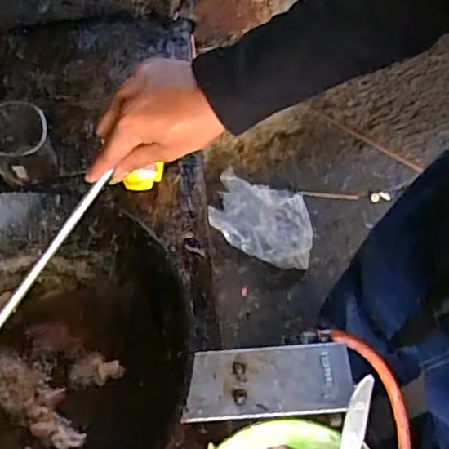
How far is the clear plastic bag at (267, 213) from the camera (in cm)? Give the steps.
Endpoints: (208, 206), (313, 244)
Real size ≈ 29.0 cm
Size in the image = √((313 − 208)² + (244 − 206)²) = 112 px
Focal length ≈ 600 px
Distance = focal length × real size ÷ size in the image = 600 × 29.0 ÷ 112 = 155.4 cm
